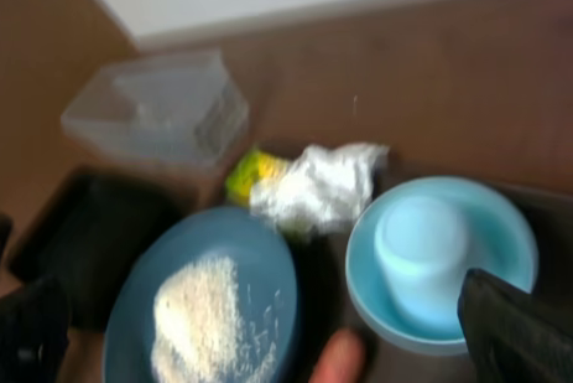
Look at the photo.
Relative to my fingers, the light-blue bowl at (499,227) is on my right.
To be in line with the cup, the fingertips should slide 99 millimeters to the right.
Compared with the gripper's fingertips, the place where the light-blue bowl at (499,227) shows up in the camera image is higher.
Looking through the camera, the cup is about 239 millimeters away.
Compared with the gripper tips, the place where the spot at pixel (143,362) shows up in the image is lower.
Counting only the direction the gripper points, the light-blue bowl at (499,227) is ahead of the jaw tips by 152 millimeters.
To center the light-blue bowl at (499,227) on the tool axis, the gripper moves 162 millimeters to the right and 81 millimeters down.
